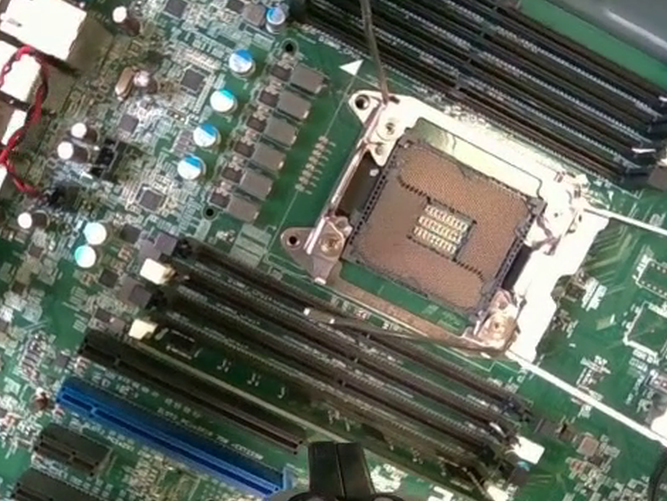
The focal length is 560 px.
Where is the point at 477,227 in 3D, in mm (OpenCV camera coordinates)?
(54, -8, 213)

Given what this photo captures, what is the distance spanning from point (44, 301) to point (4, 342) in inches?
0.89

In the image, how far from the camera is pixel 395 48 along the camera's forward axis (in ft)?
0.660

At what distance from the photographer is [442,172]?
0.689ft

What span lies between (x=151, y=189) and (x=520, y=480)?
0.173 meters

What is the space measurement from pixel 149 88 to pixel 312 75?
0.058 m

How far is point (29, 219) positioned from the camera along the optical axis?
188 mm

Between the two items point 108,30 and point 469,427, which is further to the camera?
point 469,427

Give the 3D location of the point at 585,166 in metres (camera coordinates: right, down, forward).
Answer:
(0.094, -0.031, 0.215)

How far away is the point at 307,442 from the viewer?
0.215m

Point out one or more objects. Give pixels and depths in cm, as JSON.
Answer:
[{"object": "open CPU socket", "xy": [440, 219], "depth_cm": 21.3}]

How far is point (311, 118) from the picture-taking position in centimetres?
20.5

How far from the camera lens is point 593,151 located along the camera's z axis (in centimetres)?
21.0

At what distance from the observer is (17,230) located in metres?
0.200

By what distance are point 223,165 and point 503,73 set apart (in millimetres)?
107

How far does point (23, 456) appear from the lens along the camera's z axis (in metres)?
0.208

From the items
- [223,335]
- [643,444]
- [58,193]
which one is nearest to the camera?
[58,193]

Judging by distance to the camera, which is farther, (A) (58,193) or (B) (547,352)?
(B) (547,352)
